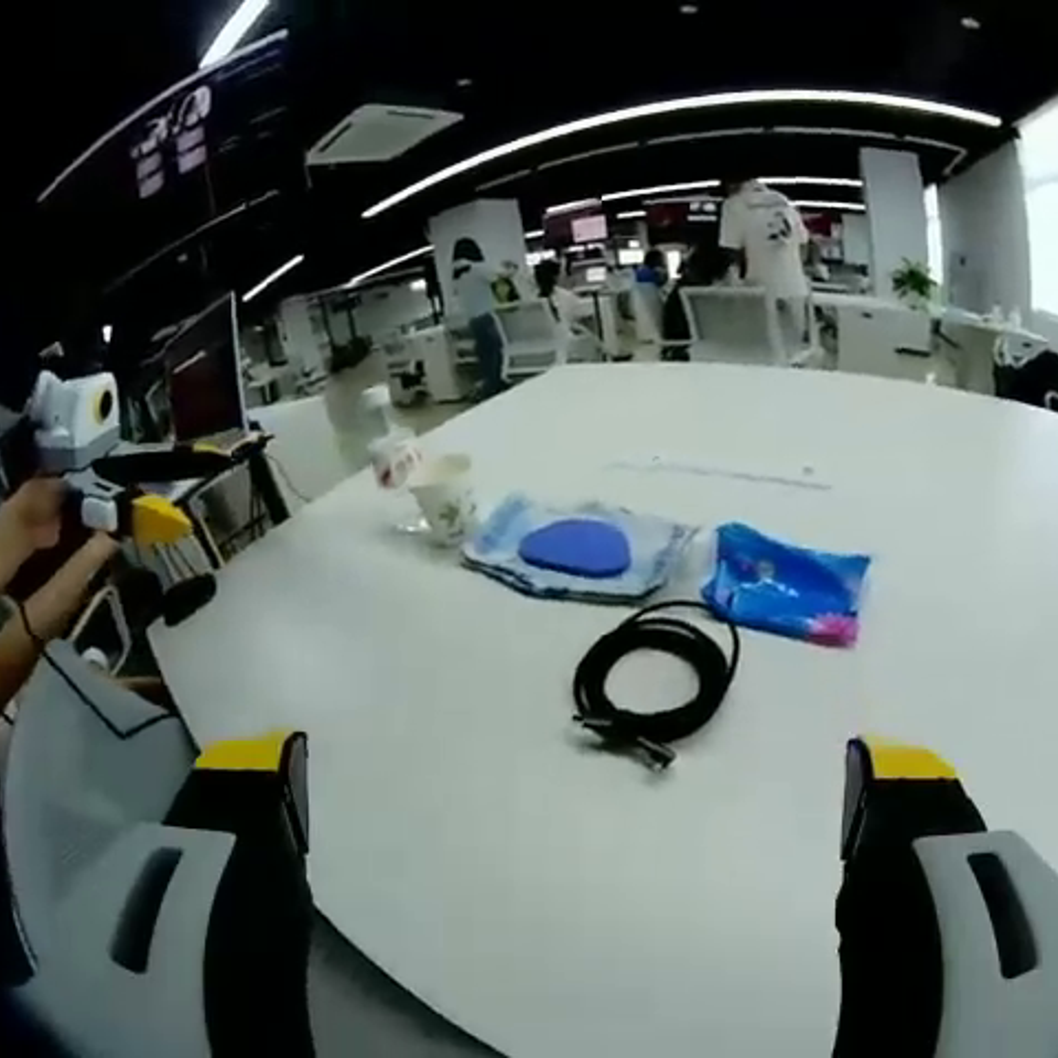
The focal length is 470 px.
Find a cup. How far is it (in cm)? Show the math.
Location: (439, 483)
Endpoints: (417, 503), (472, 497)
Span in the image = √((472 - 417)² + (503 - 497)²) = 55 px
Physical span ≈ 5.8 cm
Distance from the camera = focal length × physical span / span in the image = 470 × 5.8 / 55 = 49.6 cm
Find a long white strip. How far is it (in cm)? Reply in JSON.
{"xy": [296, 258], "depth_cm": 450.1}
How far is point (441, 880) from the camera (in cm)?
19.6
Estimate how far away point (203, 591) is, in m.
0.486
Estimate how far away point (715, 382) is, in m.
0.898
